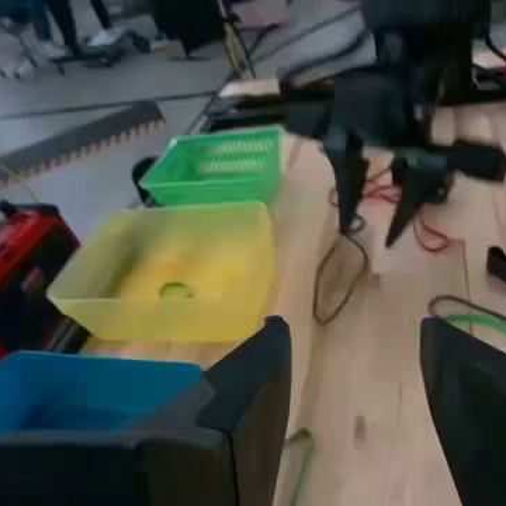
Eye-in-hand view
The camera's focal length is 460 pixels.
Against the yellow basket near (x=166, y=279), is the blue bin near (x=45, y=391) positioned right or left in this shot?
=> left
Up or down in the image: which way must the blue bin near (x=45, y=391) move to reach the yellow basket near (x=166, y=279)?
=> up
